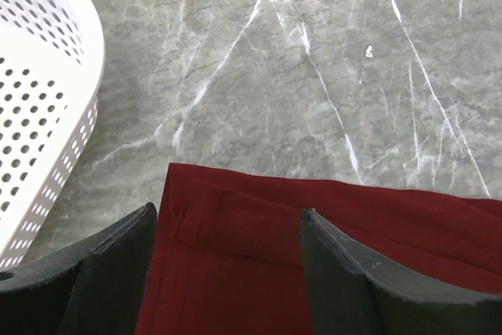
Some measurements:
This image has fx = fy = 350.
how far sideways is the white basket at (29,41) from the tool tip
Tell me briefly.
My estimate is 161 mm left.

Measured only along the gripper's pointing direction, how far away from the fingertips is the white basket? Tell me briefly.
Looks like 168 mm.

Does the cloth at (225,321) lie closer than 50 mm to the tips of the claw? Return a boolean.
false

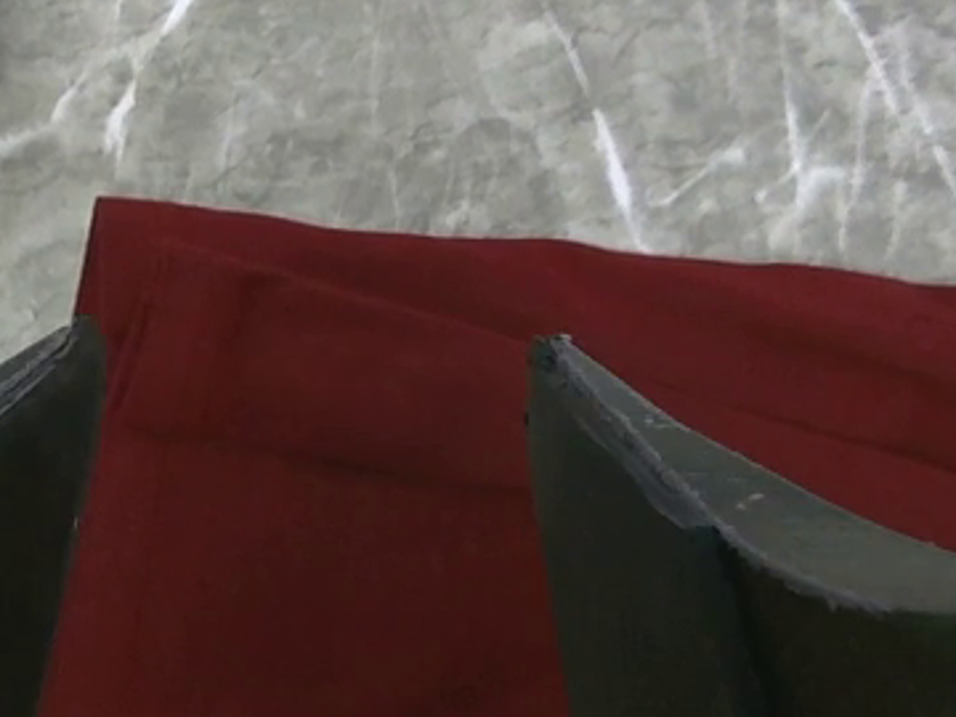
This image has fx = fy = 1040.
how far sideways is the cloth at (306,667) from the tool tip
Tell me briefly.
My estimate is 5 mm left.

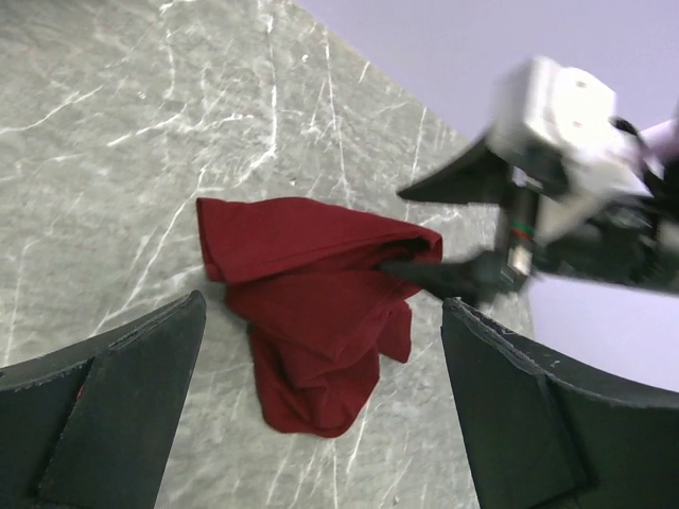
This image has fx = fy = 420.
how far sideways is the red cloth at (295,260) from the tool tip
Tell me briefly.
My estimate is 32 mm left.

